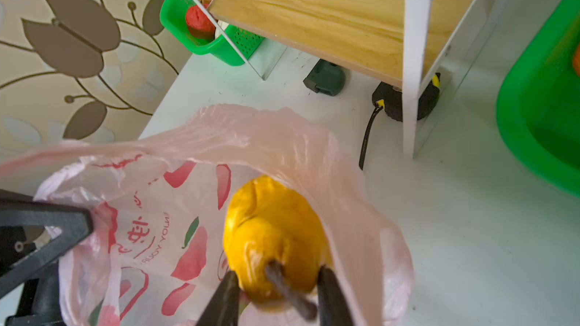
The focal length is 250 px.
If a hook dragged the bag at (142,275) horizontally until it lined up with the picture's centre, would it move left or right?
Right.
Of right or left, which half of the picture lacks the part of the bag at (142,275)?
Right.
